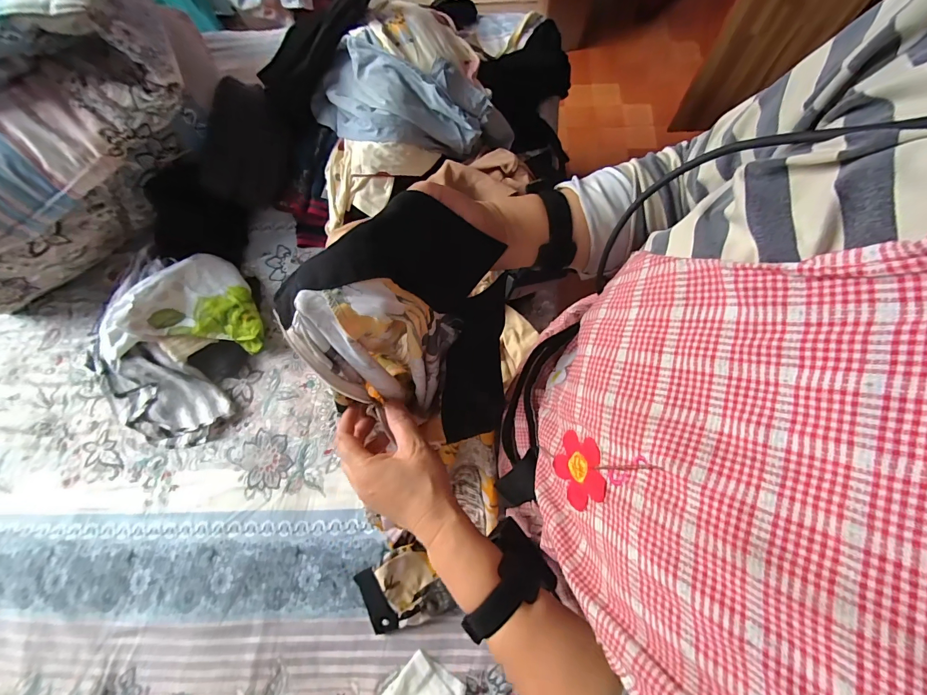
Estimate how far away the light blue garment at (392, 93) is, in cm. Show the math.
Edges: (326, 74), (483, 134)
Physical size ≈ 31.6 cm
Size in pixels = √((483 - 326)² + (134 - 74)²) = 168 px
Focal length ≈ 390 px
Distance = focal length × physical size / size in pixels = 390 × 31.6 / 168 = 73.4 cm
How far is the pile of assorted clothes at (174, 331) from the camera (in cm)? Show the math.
Edges: (188, 257), (188, 446)
Physical size ≈ 35.4 cm
Size in pixels = 446 - 257 = 189 px
Distance = focal length × physical size / size in pixels = 390 × 35.4 / 189 = 73.0 cm
